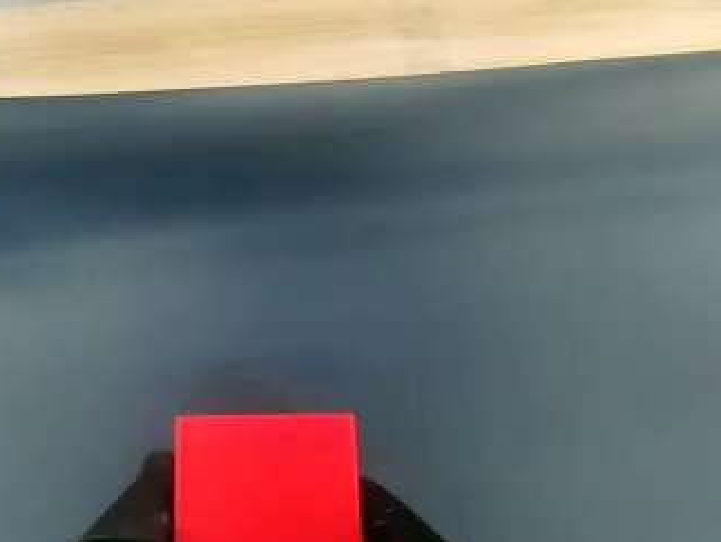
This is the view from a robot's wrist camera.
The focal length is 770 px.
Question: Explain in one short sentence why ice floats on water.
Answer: Ice floats because it is less dense than liquid water.

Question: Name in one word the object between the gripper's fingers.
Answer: Cube

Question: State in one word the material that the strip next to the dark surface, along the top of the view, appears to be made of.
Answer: Wood

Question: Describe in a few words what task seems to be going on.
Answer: Moving a gripped block

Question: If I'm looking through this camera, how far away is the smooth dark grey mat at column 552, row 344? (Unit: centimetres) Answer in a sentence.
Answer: I'd estimate 20.3 centimeters.

